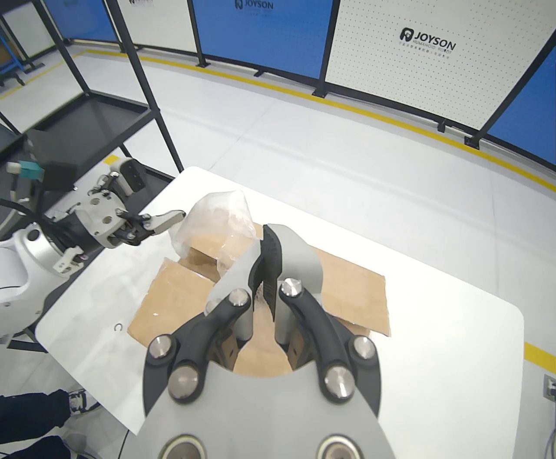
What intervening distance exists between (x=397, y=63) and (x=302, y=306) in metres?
2.344

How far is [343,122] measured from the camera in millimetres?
1838

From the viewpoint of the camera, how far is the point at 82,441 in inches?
28.80

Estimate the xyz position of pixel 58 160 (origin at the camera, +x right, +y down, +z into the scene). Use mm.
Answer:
(-195, -67, 184)

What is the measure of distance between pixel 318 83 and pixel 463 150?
1.476 meters

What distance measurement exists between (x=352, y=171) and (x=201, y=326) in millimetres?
1659

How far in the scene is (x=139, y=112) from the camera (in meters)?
0.636

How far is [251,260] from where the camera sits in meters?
0.108

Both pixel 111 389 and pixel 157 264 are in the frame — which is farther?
pixel 157 264

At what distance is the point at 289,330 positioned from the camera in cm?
8.6

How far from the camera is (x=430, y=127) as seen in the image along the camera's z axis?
1.832 metres

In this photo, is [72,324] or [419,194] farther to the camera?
[419,194]

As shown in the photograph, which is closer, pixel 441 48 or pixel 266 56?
pixel 441 48

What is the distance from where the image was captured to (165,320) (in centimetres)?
28.4

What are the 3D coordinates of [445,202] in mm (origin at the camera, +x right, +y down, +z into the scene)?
(1232, -204, 1391)

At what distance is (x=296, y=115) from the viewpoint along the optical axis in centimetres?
188.0

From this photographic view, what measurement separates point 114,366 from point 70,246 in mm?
285
